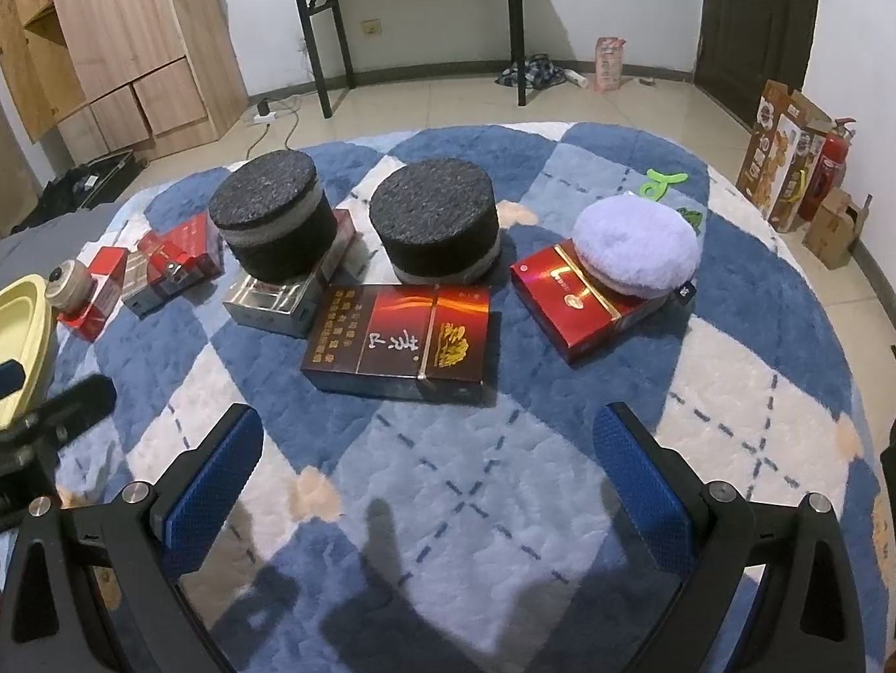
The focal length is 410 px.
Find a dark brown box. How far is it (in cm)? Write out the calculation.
Position in the image: (376, 340)
Edge pixels: (396, 398), (398, 285)
Span in pixels = √((398 − 396)² + (398 − 285)²) = 113 px
Real span ≈ 7.0 cm
Distance from the camera = focal length × real span / span in pixels = 410 × 7.0 / 113 = 25.4 cm
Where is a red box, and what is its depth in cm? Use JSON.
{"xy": [580, 313], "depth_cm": 21.7}
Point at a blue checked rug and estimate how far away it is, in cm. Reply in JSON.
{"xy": [397, 547], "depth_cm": 18.3}
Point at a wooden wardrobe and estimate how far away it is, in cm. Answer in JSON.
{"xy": [146, 52], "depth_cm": 129.7}
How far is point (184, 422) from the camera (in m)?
0.25
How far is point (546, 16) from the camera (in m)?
1.62
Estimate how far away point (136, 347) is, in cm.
29.5
